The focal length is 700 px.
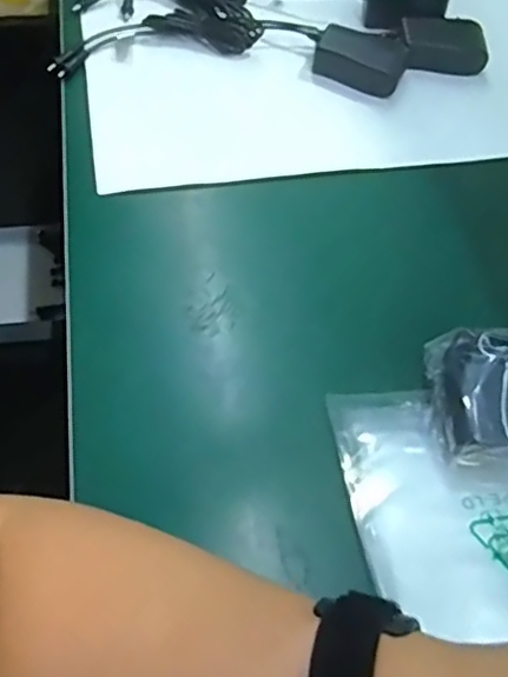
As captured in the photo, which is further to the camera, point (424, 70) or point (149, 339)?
point (424, 70)

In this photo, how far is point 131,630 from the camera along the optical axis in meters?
0.282

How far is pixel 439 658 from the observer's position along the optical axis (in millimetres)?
250

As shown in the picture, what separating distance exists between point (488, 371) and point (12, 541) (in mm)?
255

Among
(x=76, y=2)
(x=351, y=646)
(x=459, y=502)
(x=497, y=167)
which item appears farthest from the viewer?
(x=76, y=2)

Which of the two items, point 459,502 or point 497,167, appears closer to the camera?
point 459,502

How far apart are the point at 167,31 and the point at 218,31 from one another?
1.69 inches

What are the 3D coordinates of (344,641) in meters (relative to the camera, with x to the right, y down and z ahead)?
(0.031, 0.104, 0.261)

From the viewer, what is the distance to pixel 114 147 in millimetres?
571

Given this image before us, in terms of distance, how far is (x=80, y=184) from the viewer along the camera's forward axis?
0.477m

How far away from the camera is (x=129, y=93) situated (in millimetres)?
565

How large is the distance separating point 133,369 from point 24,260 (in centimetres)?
52.2

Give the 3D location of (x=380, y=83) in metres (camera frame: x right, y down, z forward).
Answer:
(0.101, -0.204, 0.546)

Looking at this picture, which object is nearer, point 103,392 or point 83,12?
point 103,392

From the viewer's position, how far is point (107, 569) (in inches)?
11.30

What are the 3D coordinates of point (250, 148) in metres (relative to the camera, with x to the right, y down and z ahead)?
(-0.003, -0.159, 0.573)

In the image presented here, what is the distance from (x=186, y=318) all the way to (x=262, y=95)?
8.32 inches

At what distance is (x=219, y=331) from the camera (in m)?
0.487

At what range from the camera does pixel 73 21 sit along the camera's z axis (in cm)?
57.7

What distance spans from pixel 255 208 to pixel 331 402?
0.525 ft

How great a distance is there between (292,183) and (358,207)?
0.167 feet

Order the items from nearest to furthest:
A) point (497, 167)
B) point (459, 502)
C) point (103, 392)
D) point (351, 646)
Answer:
point (351, 646), point (459, 502), point (103, 392), point (497, 167)

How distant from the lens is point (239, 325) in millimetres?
488
